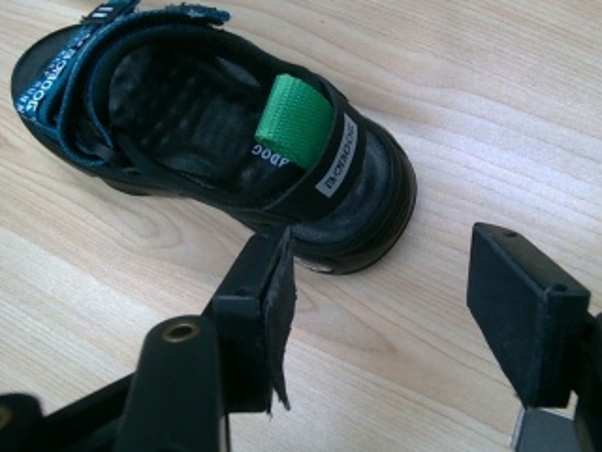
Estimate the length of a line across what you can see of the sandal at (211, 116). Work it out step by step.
Physical size ≈ 18.4 cm
Opposite edges: (34, 44), (414, 199)
Size in pixels = √((414 - 34)² + (199 - 44)²) = 410 px
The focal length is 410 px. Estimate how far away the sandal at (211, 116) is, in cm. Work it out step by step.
Depth = focal length × physical size / size in pixels = 410 × 18.4 / 410 = 18.4 cm
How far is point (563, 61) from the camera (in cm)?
19.8
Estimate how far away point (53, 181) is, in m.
0.215
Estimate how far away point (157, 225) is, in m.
0.205
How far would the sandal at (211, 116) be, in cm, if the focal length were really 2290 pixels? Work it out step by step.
Depth = focal length × physical size / size in pixels = 2290 × 18.4 / 410 = 102.8 cm
